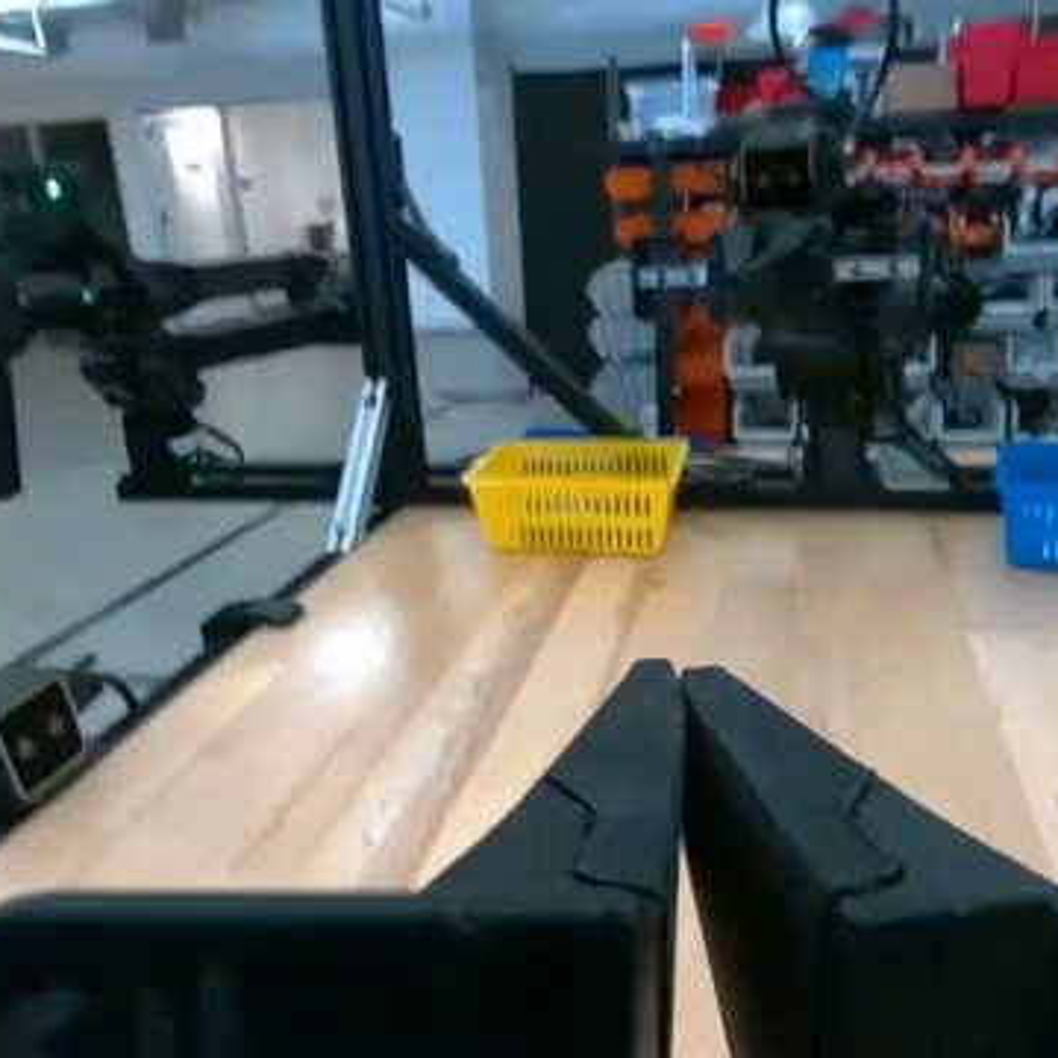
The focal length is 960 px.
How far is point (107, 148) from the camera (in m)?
4.224
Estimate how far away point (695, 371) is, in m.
2.623
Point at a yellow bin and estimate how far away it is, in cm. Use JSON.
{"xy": [568, 495], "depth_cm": 67.3}
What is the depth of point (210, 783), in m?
0.438
